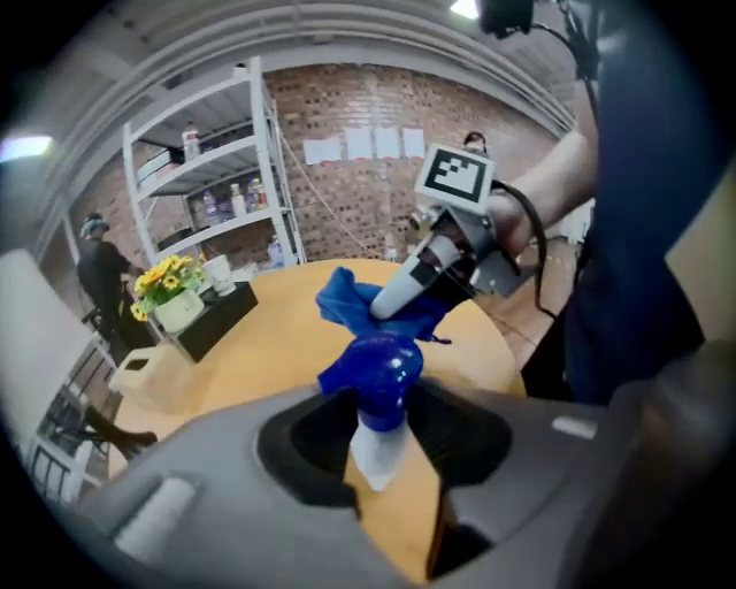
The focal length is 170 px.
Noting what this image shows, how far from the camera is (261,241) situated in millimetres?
1329

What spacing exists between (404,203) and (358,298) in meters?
1.703

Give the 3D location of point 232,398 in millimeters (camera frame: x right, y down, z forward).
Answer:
(-240, 180, 214)

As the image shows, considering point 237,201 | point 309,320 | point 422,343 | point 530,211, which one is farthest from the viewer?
point 237,201

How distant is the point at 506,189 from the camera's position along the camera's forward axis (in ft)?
0.447

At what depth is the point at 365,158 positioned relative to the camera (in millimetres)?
1303

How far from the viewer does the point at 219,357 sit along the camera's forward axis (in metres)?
0.294

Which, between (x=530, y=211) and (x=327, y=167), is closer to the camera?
(x=530, y=211)

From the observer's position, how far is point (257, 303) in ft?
1.538

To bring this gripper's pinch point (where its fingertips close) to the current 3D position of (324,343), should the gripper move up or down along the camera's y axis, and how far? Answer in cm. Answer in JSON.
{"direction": "down", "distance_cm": 4.5}

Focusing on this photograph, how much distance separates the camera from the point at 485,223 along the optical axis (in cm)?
12.8

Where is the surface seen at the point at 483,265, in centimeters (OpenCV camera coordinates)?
(10.3, -2.5, 15.1)

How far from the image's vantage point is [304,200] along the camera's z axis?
1.318 m

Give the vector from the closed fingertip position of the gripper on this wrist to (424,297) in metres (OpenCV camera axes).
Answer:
(0.044, -0.047, 0.072)

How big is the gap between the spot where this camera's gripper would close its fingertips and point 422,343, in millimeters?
195

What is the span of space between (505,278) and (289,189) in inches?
63.61

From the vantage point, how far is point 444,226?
144mm

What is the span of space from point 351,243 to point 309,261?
1.416 ft

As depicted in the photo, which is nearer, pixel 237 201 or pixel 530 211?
pixel 530 211

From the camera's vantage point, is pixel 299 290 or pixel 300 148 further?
pixel 300 148

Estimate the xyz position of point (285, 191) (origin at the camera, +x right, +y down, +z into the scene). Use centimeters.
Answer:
(-73.4, -81.2, 120.0)

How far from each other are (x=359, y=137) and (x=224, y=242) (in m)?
1.488

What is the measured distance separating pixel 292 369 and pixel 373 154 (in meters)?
1.707

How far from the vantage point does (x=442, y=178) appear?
13.2 cm

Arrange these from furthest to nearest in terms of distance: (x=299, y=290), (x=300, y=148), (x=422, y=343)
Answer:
(x=300, y=148) → (x=299, y=290) → (x=422, y=343)

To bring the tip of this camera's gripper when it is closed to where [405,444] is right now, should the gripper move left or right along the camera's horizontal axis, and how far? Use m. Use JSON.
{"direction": "right", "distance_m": 0.025}

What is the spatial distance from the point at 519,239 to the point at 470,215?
0.060 meters
